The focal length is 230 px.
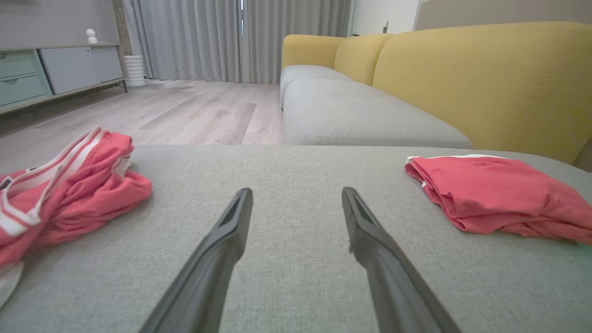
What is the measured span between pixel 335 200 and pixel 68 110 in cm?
255.3

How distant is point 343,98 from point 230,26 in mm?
3107

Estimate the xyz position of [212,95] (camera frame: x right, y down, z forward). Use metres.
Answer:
(-0.933, -0.907, 2.516)

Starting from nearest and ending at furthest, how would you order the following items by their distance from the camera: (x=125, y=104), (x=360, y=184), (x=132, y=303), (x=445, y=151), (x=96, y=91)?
1. (x=132, y=303)
2. (x=360, y=184)
3. (x=445, y=151)
4. (x=125, y=104)
5. (x=96, y=91)

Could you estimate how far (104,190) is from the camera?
0.212 m

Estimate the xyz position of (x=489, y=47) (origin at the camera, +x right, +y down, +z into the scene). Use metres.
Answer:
(0.617, -0.414, 0.691)

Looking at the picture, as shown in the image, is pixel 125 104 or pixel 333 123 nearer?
pixel 333 123

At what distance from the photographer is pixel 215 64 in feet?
11.041

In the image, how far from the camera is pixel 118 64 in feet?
7.474

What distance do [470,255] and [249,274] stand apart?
8.21 inches

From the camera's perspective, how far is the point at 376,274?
7.2 cm

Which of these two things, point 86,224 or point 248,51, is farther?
point 248,51

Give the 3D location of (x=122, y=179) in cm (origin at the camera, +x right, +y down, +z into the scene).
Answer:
(-21.2, 0.3, 27.0)

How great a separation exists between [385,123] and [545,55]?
0.424 meters

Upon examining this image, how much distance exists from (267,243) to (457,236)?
0.196 meters

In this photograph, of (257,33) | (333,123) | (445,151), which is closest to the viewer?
(445,151)

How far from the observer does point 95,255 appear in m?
0.194

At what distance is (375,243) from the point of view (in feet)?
0.244

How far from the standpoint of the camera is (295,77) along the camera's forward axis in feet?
5.355

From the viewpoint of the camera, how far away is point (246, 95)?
267.1 cm

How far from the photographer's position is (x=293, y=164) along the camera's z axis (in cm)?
35.4

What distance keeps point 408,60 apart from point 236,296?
1346 millimetres

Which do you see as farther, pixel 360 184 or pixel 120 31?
pixel 120 31
